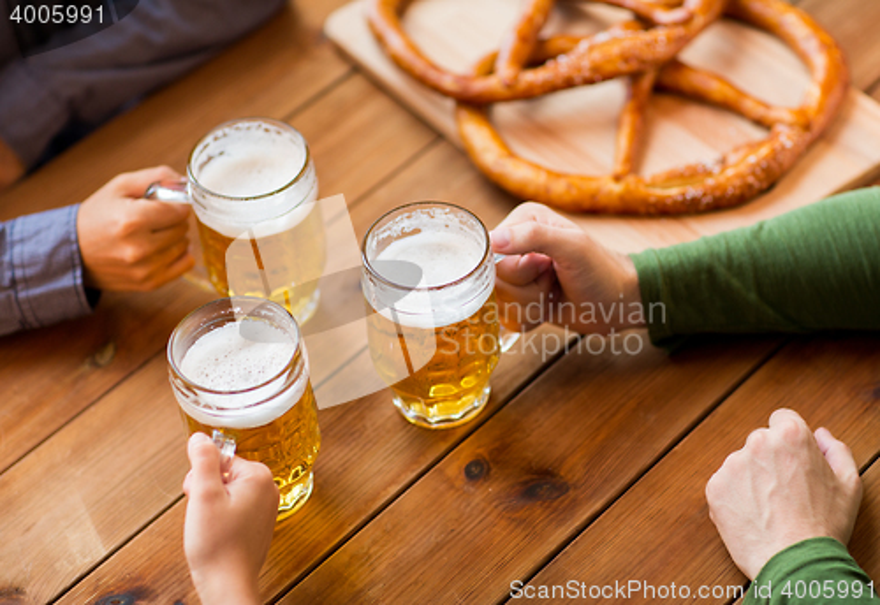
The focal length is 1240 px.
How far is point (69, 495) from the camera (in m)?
0.871
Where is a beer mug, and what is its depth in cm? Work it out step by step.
Position in the image: (432, 312)
Edge pixels: (419, 203), (446, 426)
Apparent size = √((446 − 419)² + (426 − 203)²) = 225 px
Real size ≈ 15.0 cm
Distance from the camera = focal length × real size ÷ apparent size = 1240 × 15.0 ÷ 225 = 82.7 cm
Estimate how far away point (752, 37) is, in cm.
112.5
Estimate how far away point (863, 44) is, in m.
1.128
